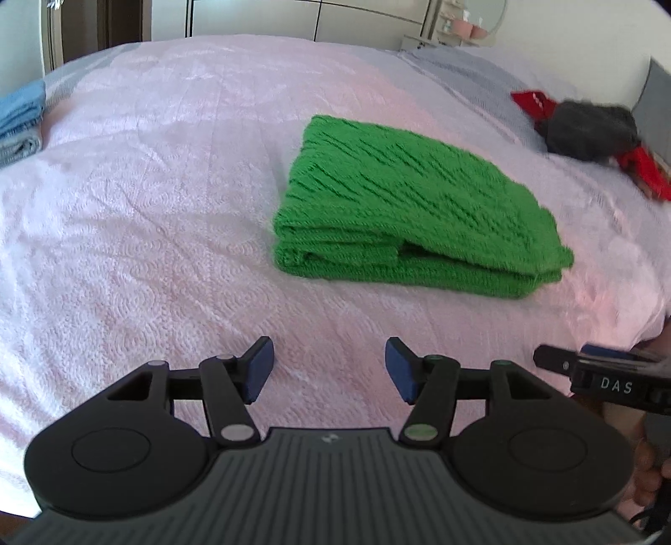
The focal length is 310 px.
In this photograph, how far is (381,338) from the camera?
0.639 ft

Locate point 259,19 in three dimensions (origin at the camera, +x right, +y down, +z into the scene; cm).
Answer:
(-46.5, -155.5, 137.8)

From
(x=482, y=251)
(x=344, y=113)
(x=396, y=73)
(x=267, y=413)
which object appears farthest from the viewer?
(x=396, y=73)

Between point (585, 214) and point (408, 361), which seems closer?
point (408, 361)

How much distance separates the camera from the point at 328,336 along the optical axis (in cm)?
18.7

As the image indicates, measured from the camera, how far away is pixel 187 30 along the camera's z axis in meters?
1.261

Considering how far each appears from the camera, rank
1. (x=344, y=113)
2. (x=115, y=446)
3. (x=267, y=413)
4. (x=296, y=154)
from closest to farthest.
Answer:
(x=115, y=446) < (x=267, y=413) < (x=296, y=154) < (x=344, y=113)

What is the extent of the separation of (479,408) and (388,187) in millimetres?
172

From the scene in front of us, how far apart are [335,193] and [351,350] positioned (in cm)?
11.0

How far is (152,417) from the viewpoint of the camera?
0.061 m

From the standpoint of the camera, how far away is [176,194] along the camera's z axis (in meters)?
0.250

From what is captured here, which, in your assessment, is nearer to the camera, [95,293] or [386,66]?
[95,293]

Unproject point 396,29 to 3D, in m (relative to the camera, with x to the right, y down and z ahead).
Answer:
(0.395, -1.649, 1.586)

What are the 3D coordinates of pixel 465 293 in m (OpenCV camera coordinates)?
(0.101, 0.011, 0.237)

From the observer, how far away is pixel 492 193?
0.284m

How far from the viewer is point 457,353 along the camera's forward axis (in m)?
0.199

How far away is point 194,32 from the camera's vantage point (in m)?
1.308

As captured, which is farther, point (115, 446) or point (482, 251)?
point (482, 251)

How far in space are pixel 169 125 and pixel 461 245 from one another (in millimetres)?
398

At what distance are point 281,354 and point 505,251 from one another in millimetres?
188

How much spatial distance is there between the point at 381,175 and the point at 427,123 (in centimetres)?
37.4

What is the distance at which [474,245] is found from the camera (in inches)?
8.60

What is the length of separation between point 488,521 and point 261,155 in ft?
1.162
